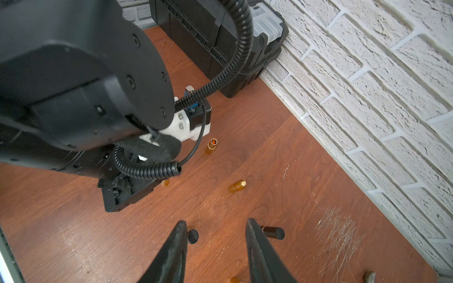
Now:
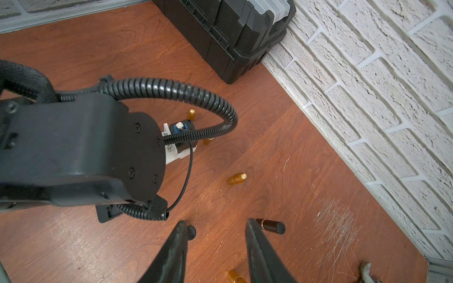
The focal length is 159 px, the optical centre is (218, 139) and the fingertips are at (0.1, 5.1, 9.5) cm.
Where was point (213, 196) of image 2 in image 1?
[215, 204]
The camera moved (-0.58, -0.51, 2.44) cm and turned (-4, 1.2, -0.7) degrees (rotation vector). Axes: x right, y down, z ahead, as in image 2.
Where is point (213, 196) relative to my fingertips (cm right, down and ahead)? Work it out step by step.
In image 1: (215, 204)
Lens distortion: small
Corrected for the turn = (215, 204) rotated by (4, -1.2, 0.7) degrees = (211, 191)
Parallax in y = 191 - 196 = -5 px, too small to triangulate
Depth: about 35.6 cm
Right of the camera: about -1.1 cm
Down from the camera: about 12.0 cm
Offset = (right, down, depth) - fingertips = (-1.1, 12.0, 35.6) - (0.1, 5.1, 9.5) = (-1.2, 6.9, 26.1) cm
If I closed now, would that point be between the fingertips? no
